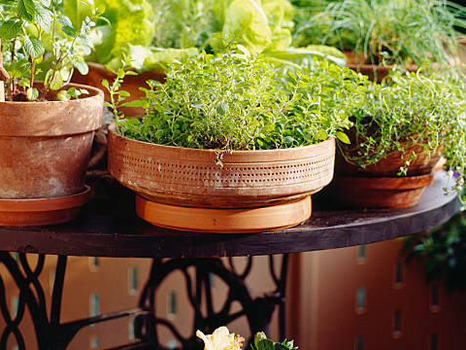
The estimated distance from the potted herb at column 36, row 100 to the pot rim at column 228, row 152 is 0.9 ft.
The range from the camera to the shallow ceramic bowl planter at column 220, row 185 is 4.4 ft.
The range from the camera to the terracotta saucer at column 224, row 217 is 4.5 ft.
Measured from the camera, the potted herb at column 36, row 100 is 4.7 ft away.
The direct distance between the shallow ceramic bowl planter at column 220, row 185 and pixel column 31, row 208 works out to 0.8 ft.
In the real scene, pixel column 96, row 233 and the terracotta saucer at column 224, row 217 are separated by 0.5 ft, point to point.
In this image, the depth of the pot rim at column 228, row 152 is roughly 4.4 ft.
In camera coordinates, pixel column 13, row 151 has a depth of 4.6 ft.
